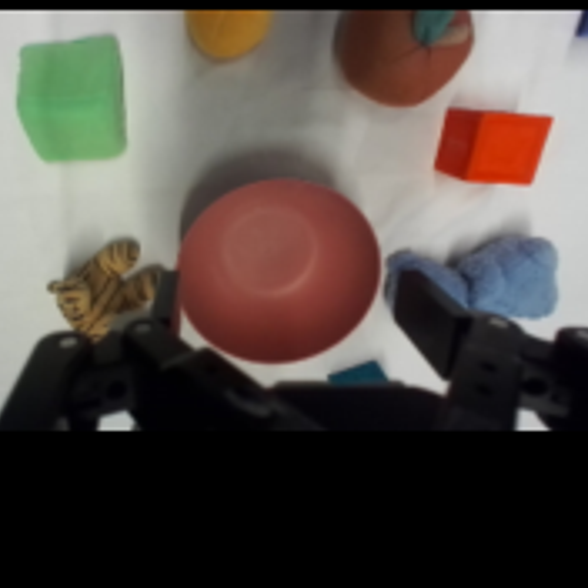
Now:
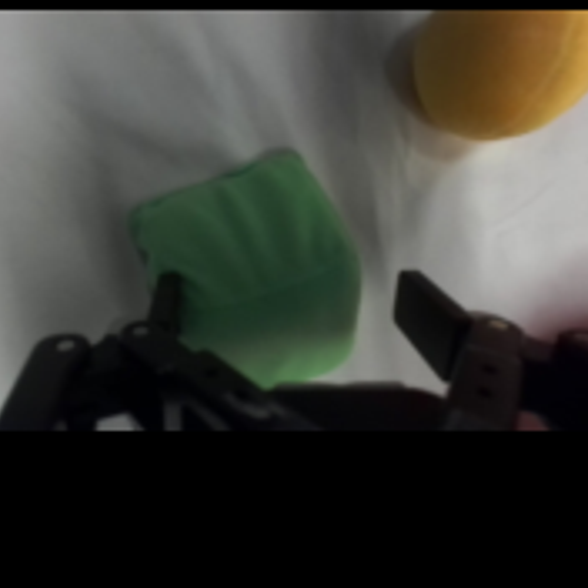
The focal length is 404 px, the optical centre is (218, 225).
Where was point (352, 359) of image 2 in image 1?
[139, 157]
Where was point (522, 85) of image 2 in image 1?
[208, 27]
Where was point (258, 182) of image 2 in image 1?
[90, 44]
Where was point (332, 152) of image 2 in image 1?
[147, 42]
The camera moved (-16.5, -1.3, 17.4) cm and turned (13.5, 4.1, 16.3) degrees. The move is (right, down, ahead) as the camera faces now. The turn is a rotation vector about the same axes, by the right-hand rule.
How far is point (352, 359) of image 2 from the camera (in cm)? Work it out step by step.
In image 1: (139, 157)
Lens distortion: small
Corrected for the turn = (139, 157) rotated by (-13.5, -4.1, -16.3) degrees = (107, 281)
Parallax in x = 107 - 352 = -245 px
Pixels from centre = 107 - 218 = -111 px
Depth = (focal length × move right - pixels from centre × move ahead) / parallax = (404 × (-16.5) - (-111) × 17.4) / (-245) = (-6666 - (-1931.4)) / (-245) = -4734.6 / (-245) = 19.3 cm
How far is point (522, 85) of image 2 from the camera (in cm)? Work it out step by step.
In image 1: (208, 27)
Lens distortion: small
Corrected for the turn = (208, 27) rotated by (-13.5, -4.1, -16.3) degrees = (143, 146)
Parallax in x = 143 - 522 = -379 px
Pixels from centre = 143 - 218 = -75 px
Depth = (focal length × move right - pixels from centre × move ahead) / parallax = (404 × (-16.5) - (-75) × 17.4) / (-379) = (-6666 - (-1305)) / (-379) = -5361 / (-379) = 14.1 cm
